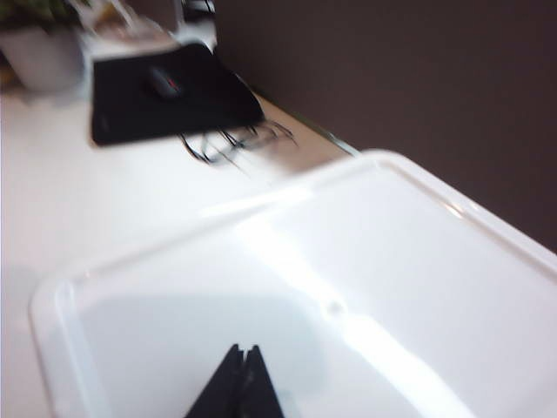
The spot at [148, 200] or the spot at [77, 43], which one's closer?
Answer:
the spot at [148, 200]
The spot at [89, 43] or the spot at [39, 98], which one's closer?
Answer:
the spot at [39, 98]
The spot at [365, 39] or the spot at [152, 103], which one's closer?
Answer:
the spot at [365, 39]
Estimate the distance from the camera to the spot at [387, 116]. Give it in millimeters.
Answer:
547 mm
What's the as-the-crow-flies distance from the spot at [39, 98] to the spot at [387, 116]? Give it in millimeters.
Answer:
667 mm
How much distance lies between the spot at [77, 43] and the spot at [365, 39], point to point? Give it in millimeters.
Answer:
577 mm
